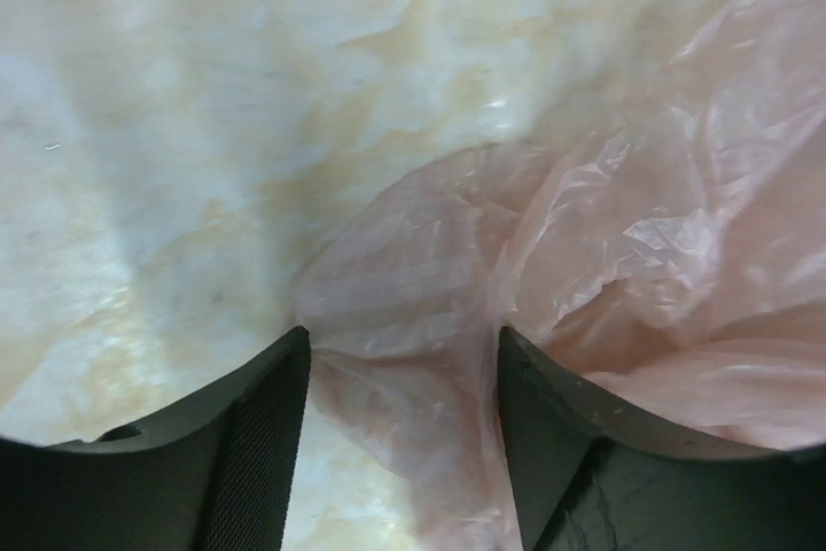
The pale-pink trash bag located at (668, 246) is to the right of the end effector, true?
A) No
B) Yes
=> B)
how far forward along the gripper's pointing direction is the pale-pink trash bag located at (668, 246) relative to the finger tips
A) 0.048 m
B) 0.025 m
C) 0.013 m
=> B)
